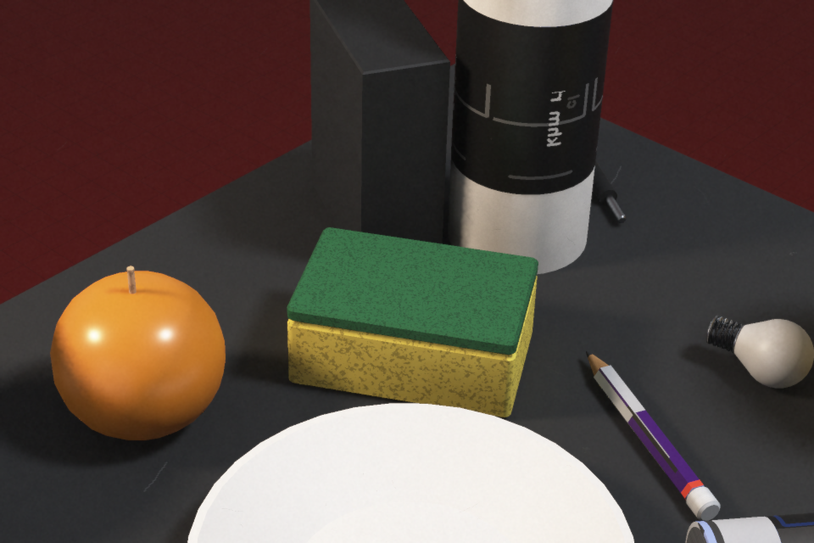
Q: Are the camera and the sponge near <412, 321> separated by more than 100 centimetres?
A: Nope
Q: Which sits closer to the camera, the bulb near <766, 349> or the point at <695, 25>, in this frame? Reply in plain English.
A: The bulb near <766, 349> is the nearer one.
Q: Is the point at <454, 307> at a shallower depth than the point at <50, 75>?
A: Yep
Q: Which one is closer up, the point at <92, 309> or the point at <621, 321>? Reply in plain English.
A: I'd say the point at <92, 309>.
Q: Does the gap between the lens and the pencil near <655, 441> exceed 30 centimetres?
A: Yep
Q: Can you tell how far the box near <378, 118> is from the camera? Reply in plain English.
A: About 62.5 centimetres.
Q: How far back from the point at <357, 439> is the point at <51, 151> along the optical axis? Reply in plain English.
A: By about 154.2 centimetres.
